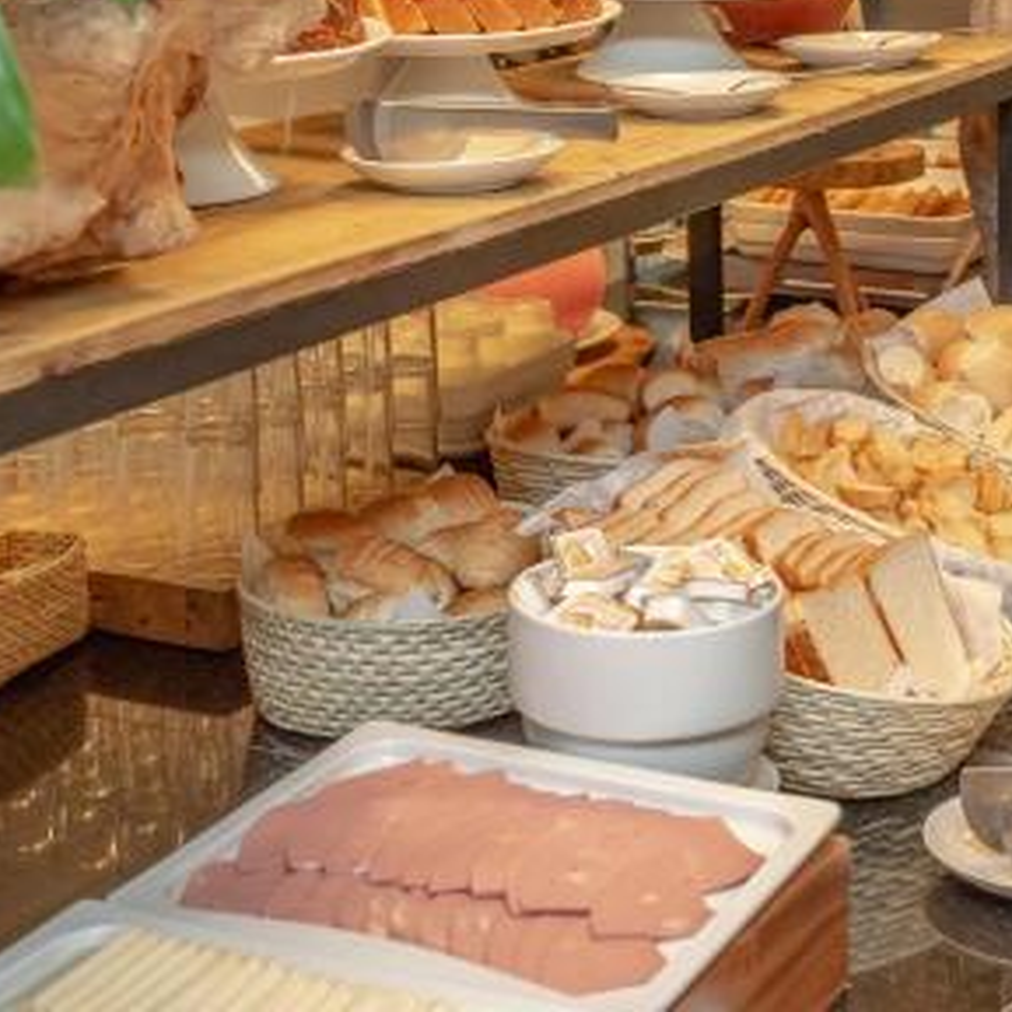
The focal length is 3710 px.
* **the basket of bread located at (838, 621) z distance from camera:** 2597 millimeters.
